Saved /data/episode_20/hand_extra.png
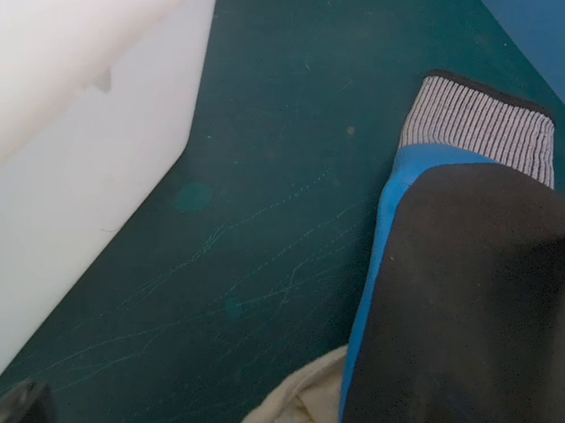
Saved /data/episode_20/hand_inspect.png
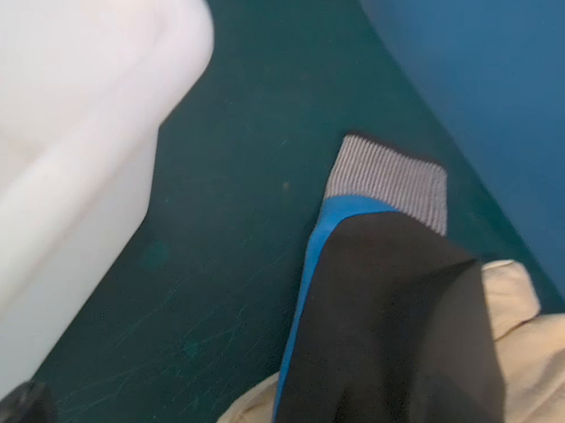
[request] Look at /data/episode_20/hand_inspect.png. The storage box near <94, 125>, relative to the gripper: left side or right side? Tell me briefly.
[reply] Pretty sure it's left.
